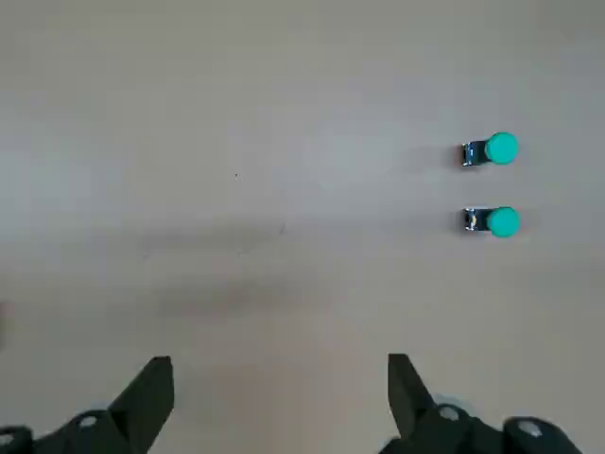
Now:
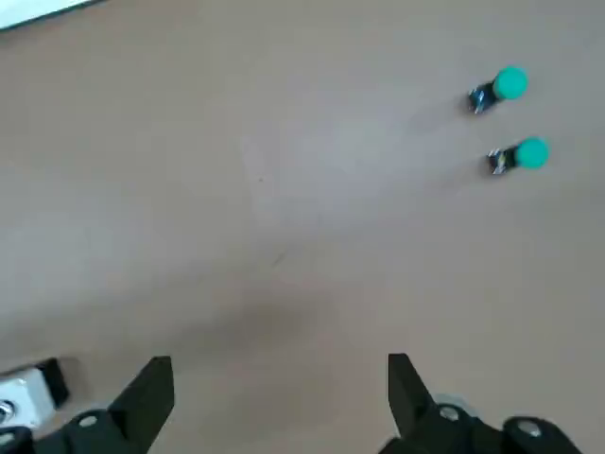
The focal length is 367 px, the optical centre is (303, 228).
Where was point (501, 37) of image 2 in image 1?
[506, 100]
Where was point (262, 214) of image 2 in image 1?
[228, 210]
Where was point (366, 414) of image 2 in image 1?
[280, 435]
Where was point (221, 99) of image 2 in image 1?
[216, 84]
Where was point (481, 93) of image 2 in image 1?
[472, 149]
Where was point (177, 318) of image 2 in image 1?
[114, 292]
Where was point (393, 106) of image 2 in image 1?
[386, 138]
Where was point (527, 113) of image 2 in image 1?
[511, 180]
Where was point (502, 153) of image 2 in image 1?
[475, 213]
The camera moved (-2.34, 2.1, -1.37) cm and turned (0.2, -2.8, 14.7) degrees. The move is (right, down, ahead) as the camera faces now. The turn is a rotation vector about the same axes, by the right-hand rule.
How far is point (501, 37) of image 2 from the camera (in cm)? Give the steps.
In image 1: (506, 100)
Lens distortion: small
Corrected for the turn = (506, 100) rotated by (-0.2, 2.8, -14.7) degrees = (489, 47)
Parallax in x = 489 − 501 = -12 px
Pixels from centre = 489 − 303 = 186 px
Depth = (focal length × move right − pixels from centre × move ahead) / parallax = (367 × (-2.34) − 186 × (-1.37)) / (-12) = (-858.78 − (-254.82)) / (-12) = -603.96 / (-12) = 50.3 cm
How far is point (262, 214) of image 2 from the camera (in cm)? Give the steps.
In image 1: (228, 210)
Lens distortion: small
Corrected for the turn = (228, 210) rotated by (-0.2, 2.8, -14.7) degrees = (244, 229)
Parallax in x = 244 − 262 = -18 px
Pixels from centre = 244 − 303 = -59 px
Depth = (focal length × move right − pixels from centre × move ahead) / parallax = (367 × (-2.34) − (-59) × (-1.37)) / (-18) = (-858.78 − 80.83) / (-18) = -939.61 / (-18) = 52.2 cm
